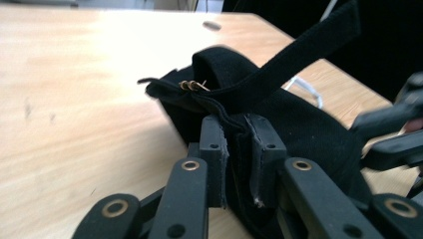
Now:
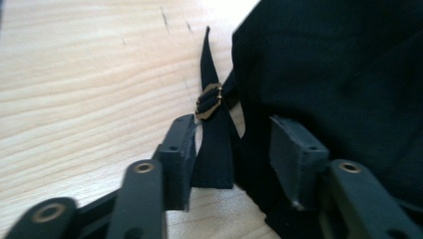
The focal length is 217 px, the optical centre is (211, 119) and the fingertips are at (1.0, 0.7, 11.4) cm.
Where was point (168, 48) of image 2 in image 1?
[24, 139]
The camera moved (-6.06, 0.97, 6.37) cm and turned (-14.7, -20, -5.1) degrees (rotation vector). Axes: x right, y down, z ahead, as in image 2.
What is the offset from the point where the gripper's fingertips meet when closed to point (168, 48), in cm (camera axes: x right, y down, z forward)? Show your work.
Same point in image 1: (24, 139)
Lens distortion: small
With the camera's turn undone = (24, 139) rotated by (14.7, 20, 5.1) degrees = (128, 73)
Parallax in x = 128 − 168 = -40 px
Pixels from centre = 128 − 211 = -83 px
Depth = (focal length × move right − pixels from centre × move ahead) / parallax = (217 × (-6.06) − (-83) × 6.37) / (-40) = (-1315.02 − (-528.71)) / (-40) = -786.31 / (-40) = 19.7 cm
Right of the camera = (x − centre x) × depth / focal length = (168 − 211) × 19.7 / 217 = -3.9 cm
Down from the camera = (y − centre y) × depth / focal length = (48 − 119) × 19.7 / 217 = -6.4 cm
Offset = (right, down, depth) − fingertips = (-3.9, -6.4, 19.7) − (1.0, 0.7, 11.4) = (-4.9, -7.1, 8.3) cm
Between the fingers? no
